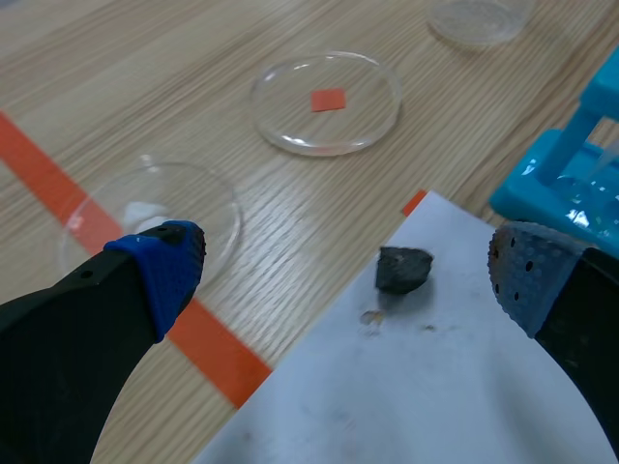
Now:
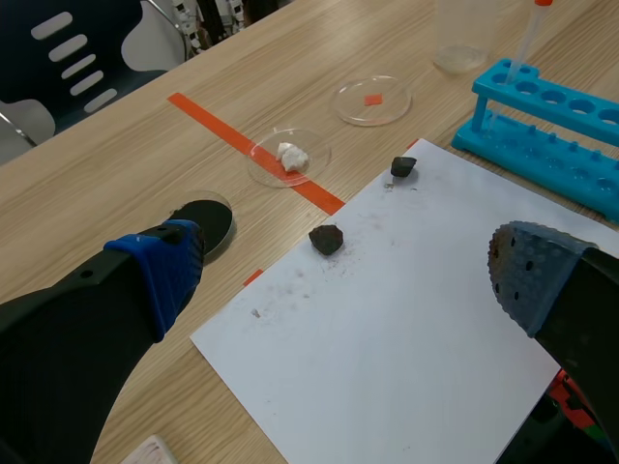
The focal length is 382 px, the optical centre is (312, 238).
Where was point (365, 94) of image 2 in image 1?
[312, 87]
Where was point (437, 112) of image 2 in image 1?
[452, 129]
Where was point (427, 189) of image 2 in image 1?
[457, 330]
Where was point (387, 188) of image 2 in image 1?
[368, 326]
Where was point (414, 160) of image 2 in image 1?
[428, 261]
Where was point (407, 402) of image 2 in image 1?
out of view
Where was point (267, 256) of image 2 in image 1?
out of view
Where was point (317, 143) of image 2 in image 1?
[216, 197]
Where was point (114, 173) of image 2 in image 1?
out of view
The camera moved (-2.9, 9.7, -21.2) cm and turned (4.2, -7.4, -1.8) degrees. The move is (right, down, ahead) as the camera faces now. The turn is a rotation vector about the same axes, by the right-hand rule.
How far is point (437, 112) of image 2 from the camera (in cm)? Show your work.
In image 1: (452, 129)
Lens distortion: small
Without the rotation = (452, 129) rotated by (-4.2, 7.4, 1.8) degrees = (511, 159)
Disparity in x = 511 − 437 = 74 px
Pixels from centre = 511 − 312 = 199 px
Depth = (focal length × move right − pixels from centre × move ahead) / disparity = (382 × (-2.9) − 199 × (-21.2)) / 74 = (-1107.8 − (-4218.8)) / 74 = 3111 / 74 = 42.0 cm
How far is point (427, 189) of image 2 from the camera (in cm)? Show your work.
In image 1: (457, 330)
Lens distortion: small
Without the rotation = (457, 330) rotated by (-4.2, 7.4, 1.8) degrees = (517, 373)
Disparity in y = 373 − 189 = 184 px
Pixels from centre = 373 − 238 = 135 px
Depth = (focal length × move down − pixels from centre × move ahead) / disparity = (382 × 9.7 − 135 × (-21.2)) / 184 = (3705.4 − (-2862)) / 184 = 6567.4 / 184 = 35.7 cm
